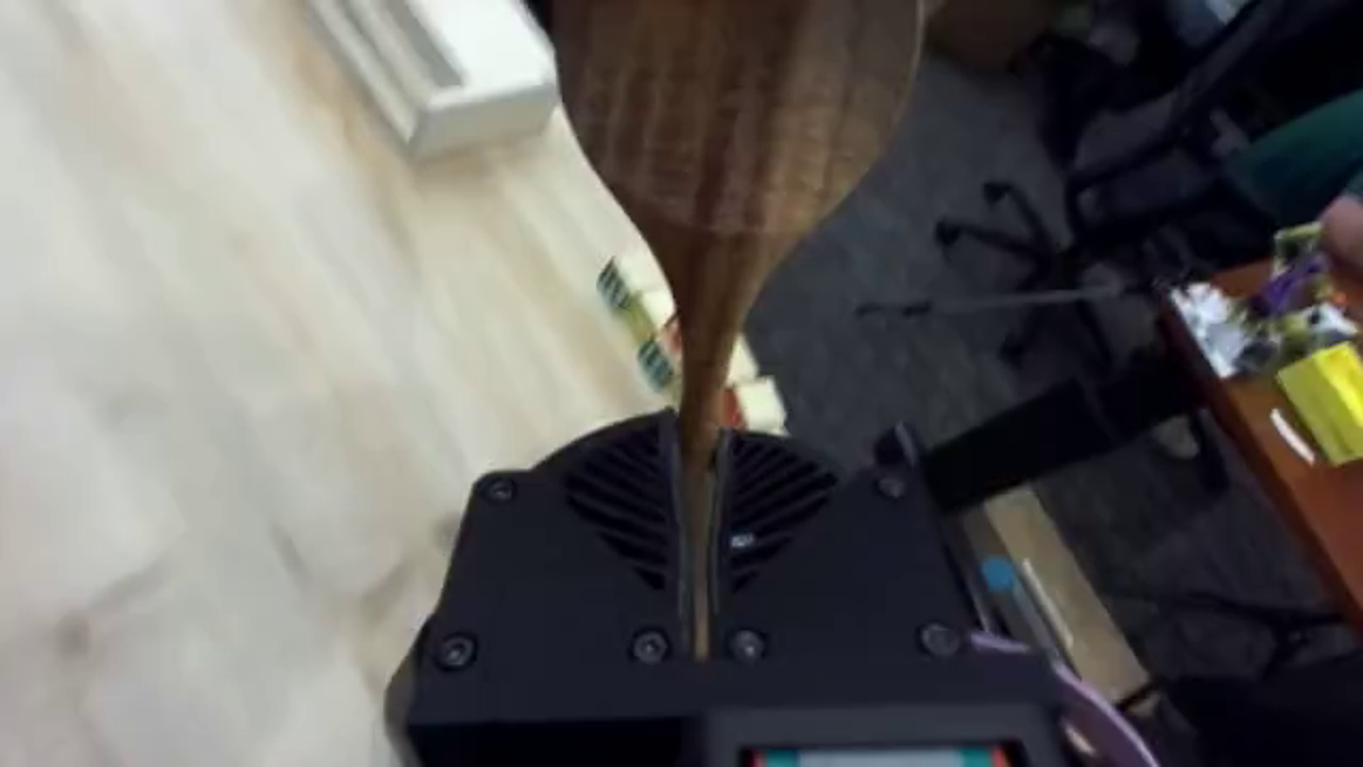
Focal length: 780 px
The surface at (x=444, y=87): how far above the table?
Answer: ~4 cm.
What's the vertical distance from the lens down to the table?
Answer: ~42 cm.
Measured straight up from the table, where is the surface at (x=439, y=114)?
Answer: ~4 cm.
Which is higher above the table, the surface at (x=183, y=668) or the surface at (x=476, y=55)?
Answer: The surface at (x=476, y=55).
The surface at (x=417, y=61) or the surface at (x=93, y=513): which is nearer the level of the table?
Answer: The surface at (x=93, y=513).
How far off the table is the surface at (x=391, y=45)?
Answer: ~4 cm.
